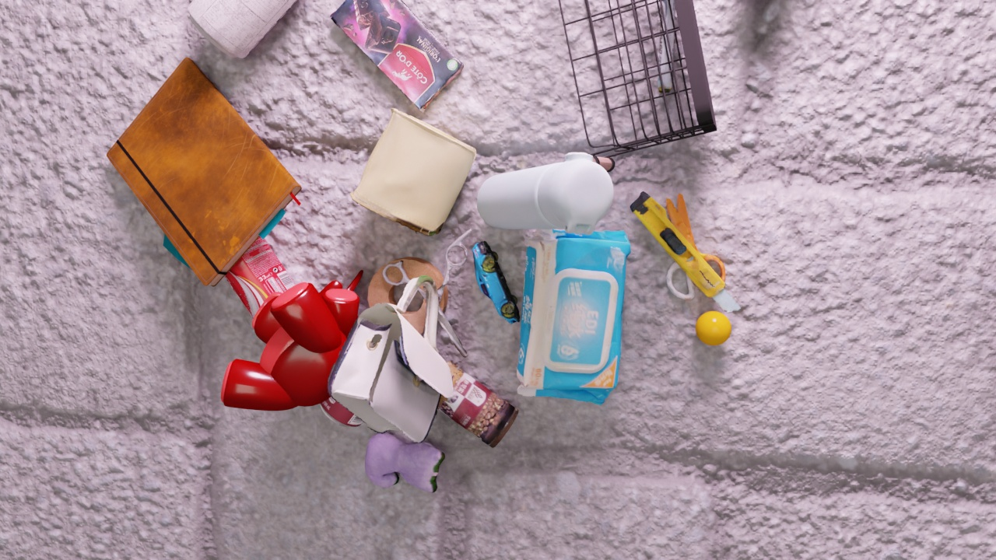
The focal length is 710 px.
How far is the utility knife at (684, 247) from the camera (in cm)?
82.2
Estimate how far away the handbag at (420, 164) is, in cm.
82.3
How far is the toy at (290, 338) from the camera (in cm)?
79.7
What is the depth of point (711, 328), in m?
0.81
